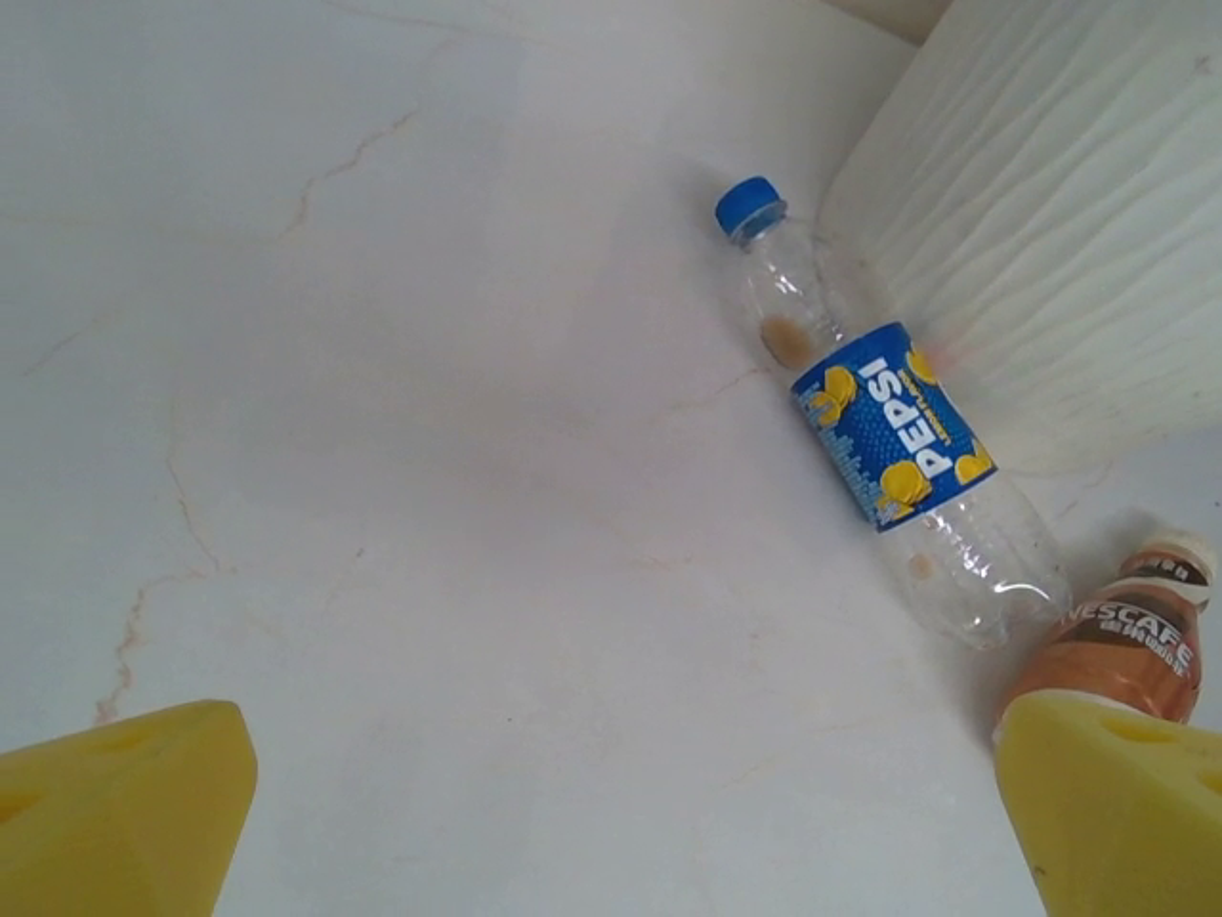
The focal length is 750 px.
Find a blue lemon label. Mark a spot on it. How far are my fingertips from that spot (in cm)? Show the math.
Where the fingertips would meet: at (624, 737), depth ≈ 9.4 cm
Blue lemon label: at (905, 453), depth ≈ 30.7 cm
Ahead = object depth - fingertip depth = 30.7 - 9.4 = 21.3 cm
Right of the fingertips ≈ 11.9 cm
Down from the fingertips ≈ -3.6 cm
Straight-line distance = sqrt(ahead^2 + right^2 + down^2) = sqrt(21.3^2 + 11.9^2 + (-3.6)^2) = 24.7 cm
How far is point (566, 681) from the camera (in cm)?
28.7
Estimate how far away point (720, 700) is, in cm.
30.1
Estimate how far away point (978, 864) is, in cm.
30.6
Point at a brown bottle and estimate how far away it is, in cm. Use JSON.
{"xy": [1127, 648], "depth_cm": 30.1}
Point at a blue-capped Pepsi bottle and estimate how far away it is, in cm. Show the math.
Position in the image: (969, 549)
Opposite edges: (757, 178), (1013, 628)
Apparent size = sqrt((1013 - 757)^2 + (628 - 178)^2) = 518 px
Physical size ≈ 22.5 cm
Distance from the camera = focal length * physical size / apparent size = 750 * 22.5 / 518 = 32.6 cm
